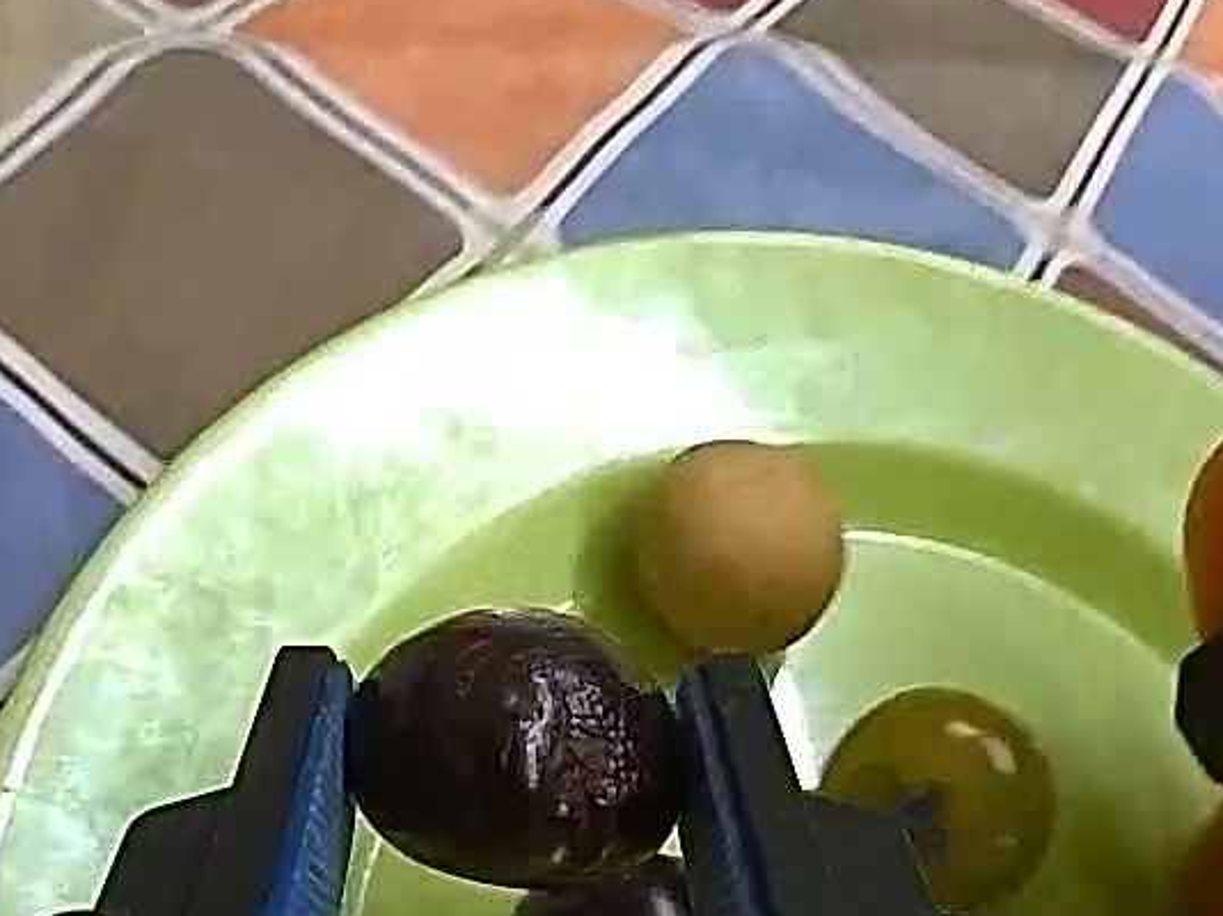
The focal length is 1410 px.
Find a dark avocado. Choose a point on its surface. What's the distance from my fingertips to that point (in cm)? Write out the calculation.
Where the fingertips would meet: pixel (510, 700), depth ≈ 13.1 cm
Dark avocado: pixel (509, 756), depth ≈ 10.7 cm
Ahead = object depth − fingertip depth = 10.7 − 13.1 = -2.4 cm
Right of the fingertips ≈ 0.0 cm
Down from the fingertips ≈ -0.2 cm
Distance = √(ahead² + right² + down²) = √((-2.4)² + 0.0² + (-0.2)²) = 2.4 cm
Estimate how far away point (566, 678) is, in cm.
11.2
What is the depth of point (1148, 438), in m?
0.20
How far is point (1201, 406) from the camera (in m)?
0.20
